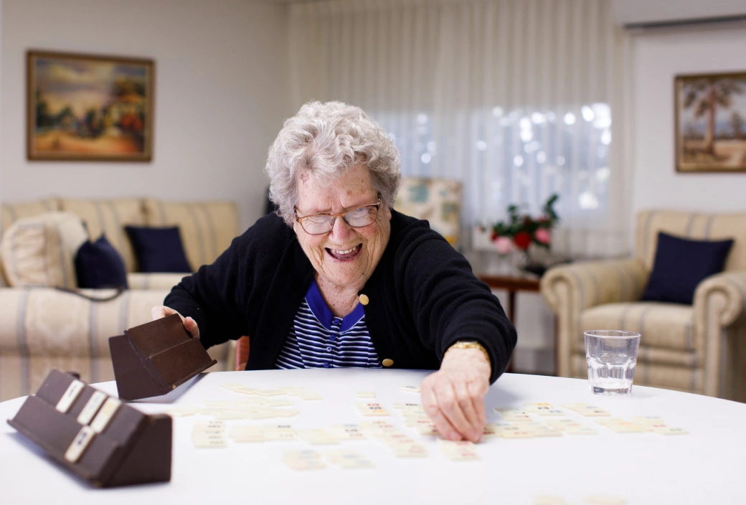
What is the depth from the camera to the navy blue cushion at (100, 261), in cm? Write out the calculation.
Edges: (103, 233), (103, 288)
Actual size across the view: about 25.5 cm
Size in the image = 288 - 233 = 55 px
Focal length: about 800 px
Depth = focal length * actual size / size in the image = 800 * 25.5 / 55 = 370.9 cm
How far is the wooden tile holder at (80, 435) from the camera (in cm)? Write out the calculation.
Edges: (20, 407), (171, 473)
Actual size across the view: about 20.5 cm
Size in the image = sqrt((171 - 20)^2 + (473 - 407)^2) = 165 px
Depth = focal length * actual size / size in the image = 800 * 20.5 / 165 = 99.4 cm
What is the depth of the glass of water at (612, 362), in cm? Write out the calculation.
Edges: (612, 330), (612, 395)
Actual size across the view: about 12.0 cm
Size in the image = 395 - 330 = 65 px
Depth = focal length * actual size / size in the image = 800 * 12.0 / 65 = 147.7 cm
